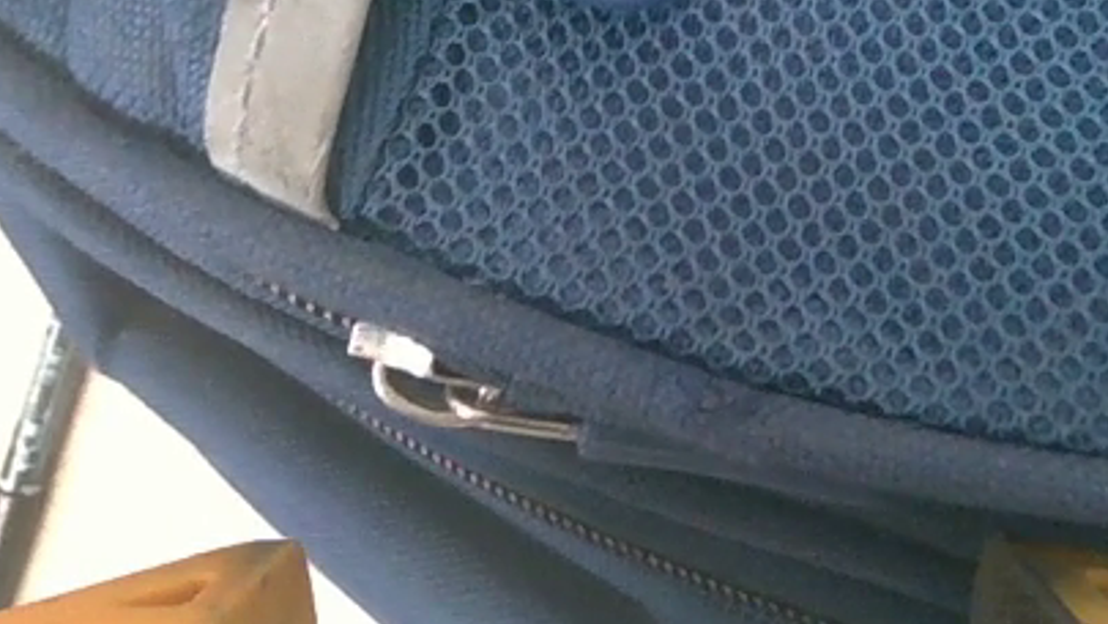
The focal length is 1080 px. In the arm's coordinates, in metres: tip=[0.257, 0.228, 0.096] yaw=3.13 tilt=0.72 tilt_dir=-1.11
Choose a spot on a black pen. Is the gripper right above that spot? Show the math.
Black pen: at (12, 510)
Spot straight below the gripper: (691, 570)
Gap right in the image ≈ -0.190 m
Gap up in the image ≈ -0.011 m, ignoring height (the point only appears above the landing spot because of the viewpoint)
Image right, in the arm's axes = (cos(yaw), sin(yaw)) = (cos(3.13), sin(3.13)) = (-1.000, 0.012)
Image up, in the arm's axes = (-sin(yaw), cos(yaw)) = (-0.012, -1.000)
Move = gap right * image right + gap up * image up = -0.190 * (-1.000, 0.012) + (-0.011) * (-0.012, -1.000) = (0.190, 0.009) m
Goal = tip + move = (0.257, 0.228) + (0.190, 0.009) = (0.447, 0.237) m
Length of the move = sqrt(0.190^2 + 0.009^2) = 0.190 m
Lined up (within 0.02 m)? 0.190 >= 0.02, so no
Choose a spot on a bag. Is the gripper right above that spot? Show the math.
Bag: at (1051, 187)
Spot straight below the gripper: (691, 570)
Gap right in the image ≈ 0.035 m
Gap up in the image ≈ 0.033 m
Image right, in the arm's axes = (cos(yaw), sin(yaw)) = (cos(3.13), sin(3.13)) = (-1.000, 0.012)
Image up, in the arm's axes = (-sin(yaw), cos(yaw)) = (-0.012, -1.000)
Move = gap right * image right + gap up * image up = 0.035 * (-1.000, 0.012) + 0.033 * (-0.012, -1.000) = (-0.035, -0.033) m
Goal = tip + move = (0.257, 0.228) + (-0.035, -0.033) = (0.222, 0.195) m
Length of the move = sqrt((-0.035)^2 + (-0.033)^2) = 0.048 m
Lined up (within 0.02 m)? 0.048 >= 0.02, so no
